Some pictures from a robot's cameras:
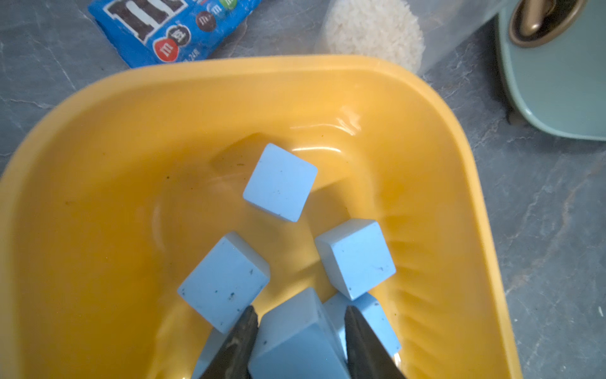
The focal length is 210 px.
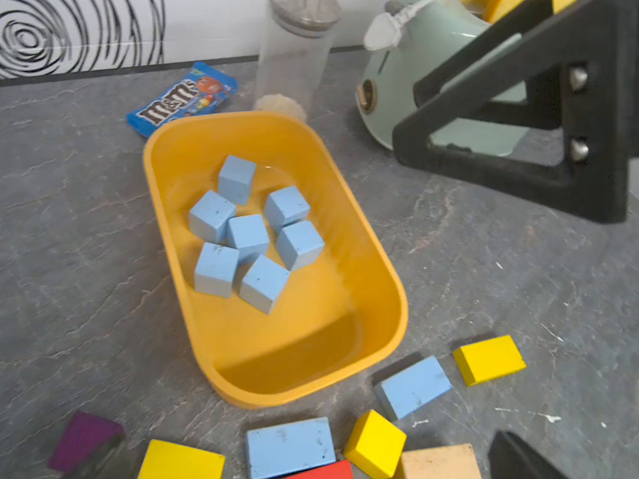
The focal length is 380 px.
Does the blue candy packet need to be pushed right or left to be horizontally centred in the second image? Right
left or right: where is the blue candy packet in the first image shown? Left
